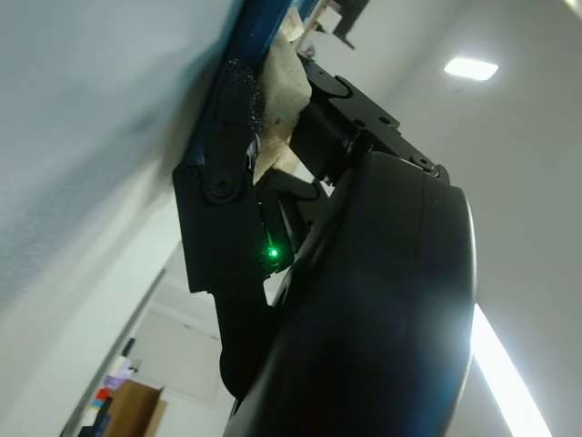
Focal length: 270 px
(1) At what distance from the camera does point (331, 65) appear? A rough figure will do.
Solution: About 3.72 meters.
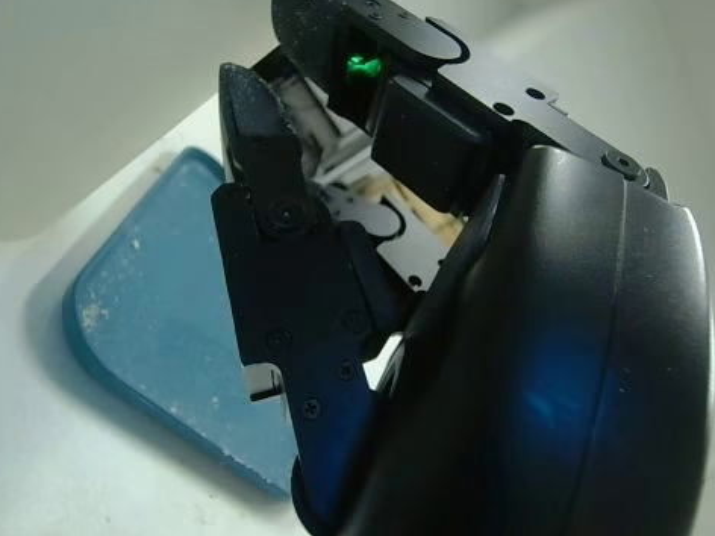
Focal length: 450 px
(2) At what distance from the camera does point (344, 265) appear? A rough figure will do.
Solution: About 0.08 meters.
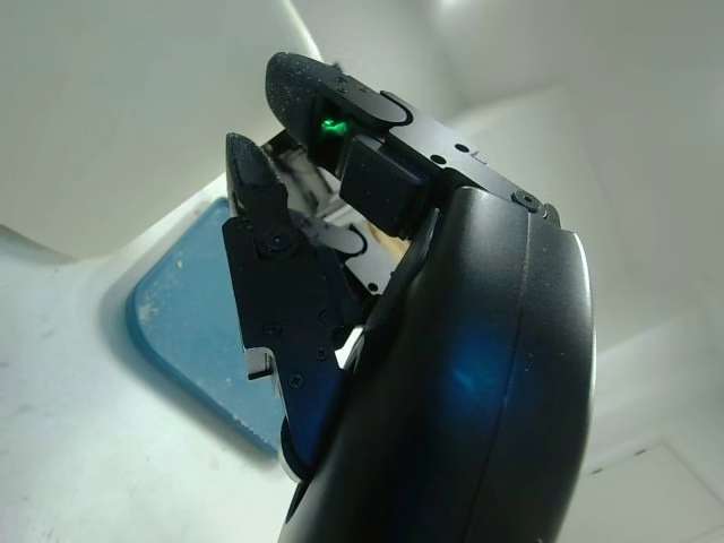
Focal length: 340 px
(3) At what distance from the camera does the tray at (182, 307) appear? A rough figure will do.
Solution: About 0.23 meters.
